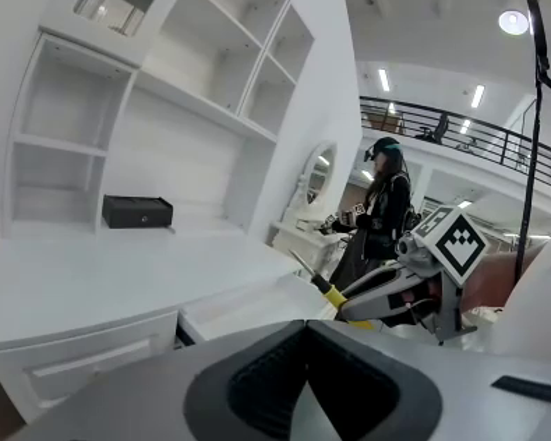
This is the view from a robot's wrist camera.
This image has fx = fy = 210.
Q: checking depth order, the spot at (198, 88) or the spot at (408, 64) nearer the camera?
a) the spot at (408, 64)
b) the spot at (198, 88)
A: b
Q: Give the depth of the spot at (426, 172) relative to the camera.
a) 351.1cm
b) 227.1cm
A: a
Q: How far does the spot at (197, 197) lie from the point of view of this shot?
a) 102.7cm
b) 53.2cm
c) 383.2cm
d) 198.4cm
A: a
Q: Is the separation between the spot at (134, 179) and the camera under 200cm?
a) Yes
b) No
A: a
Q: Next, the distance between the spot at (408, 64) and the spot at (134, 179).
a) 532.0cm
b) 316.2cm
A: a
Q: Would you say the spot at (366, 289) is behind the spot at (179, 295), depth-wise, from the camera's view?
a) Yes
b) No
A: b
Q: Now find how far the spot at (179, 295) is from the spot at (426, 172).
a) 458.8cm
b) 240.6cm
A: a
